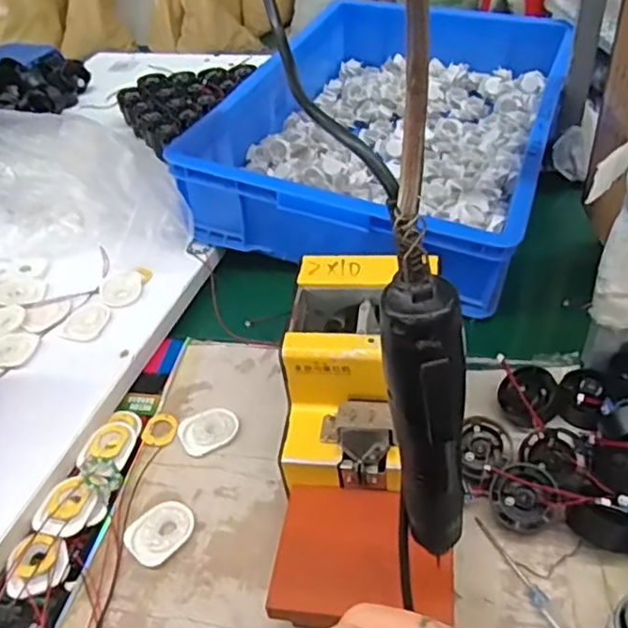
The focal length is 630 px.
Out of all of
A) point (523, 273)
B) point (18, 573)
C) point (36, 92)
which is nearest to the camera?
point (18, 573)

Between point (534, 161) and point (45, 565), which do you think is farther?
point (534, 161)

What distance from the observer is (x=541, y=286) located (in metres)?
0.95

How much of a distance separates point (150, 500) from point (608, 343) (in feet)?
1.46

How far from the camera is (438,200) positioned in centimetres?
80.7

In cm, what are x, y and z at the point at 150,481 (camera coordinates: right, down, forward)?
(-15.3, 15.7, 59.1)

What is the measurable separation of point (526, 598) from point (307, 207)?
1.464 feet

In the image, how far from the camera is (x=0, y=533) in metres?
0.53

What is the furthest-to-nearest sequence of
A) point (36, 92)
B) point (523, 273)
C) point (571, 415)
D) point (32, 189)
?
1. point (36, 92)
2. point (523, 273)
3. point (32, 189)
4. point (571, 415)

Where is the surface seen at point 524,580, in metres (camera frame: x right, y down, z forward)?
(0.162, 0.206, 0.486)

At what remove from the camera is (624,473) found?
19.76 inches

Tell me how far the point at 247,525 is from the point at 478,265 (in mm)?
363

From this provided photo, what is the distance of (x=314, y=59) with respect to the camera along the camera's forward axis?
3.711ft

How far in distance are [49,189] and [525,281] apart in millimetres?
682

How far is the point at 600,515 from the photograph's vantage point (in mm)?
477

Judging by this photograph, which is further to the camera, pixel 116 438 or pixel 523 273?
pixel 523 273

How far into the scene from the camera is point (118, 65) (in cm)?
133.9

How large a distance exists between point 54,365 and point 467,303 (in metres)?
0.45

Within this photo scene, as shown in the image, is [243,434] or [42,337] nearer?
[243,434]

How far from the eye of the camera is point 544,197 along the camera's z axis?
2.996ft

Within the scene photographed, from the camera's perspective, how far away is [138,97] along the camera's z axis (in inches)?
42.16

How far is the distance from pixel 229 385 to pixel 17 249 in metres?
0.36

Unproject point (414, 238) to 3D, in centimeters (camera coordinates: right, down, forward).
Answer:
(4.3, -3.3, 27.4)
